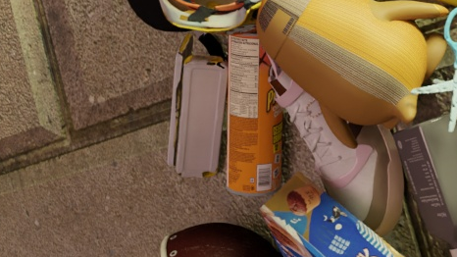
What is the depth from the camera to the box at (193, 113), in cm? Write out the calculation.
Edges: (203, 33), (191, 177)
Real size across the view ≈ 20.2 cm
Size in pixels = √((203 - 191)² + (177 - 33)²) = 144 px
Focal length ≈ 900 px
Depth = focal length × real size / size in pixels = 900 × 20.2 / 144 = 126.2 cm
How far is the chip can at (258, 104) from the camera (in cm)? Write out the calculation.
Edges: (254, 32), (252, 194)
Real size across the view ≈ 21.5 cm
Size in pixels = √((254 - 252)² + (194 - 32)²) = 162 px
Depth = focal length × real size / size in pixels = 900 × 21.5 / 162 = 119.4 cm
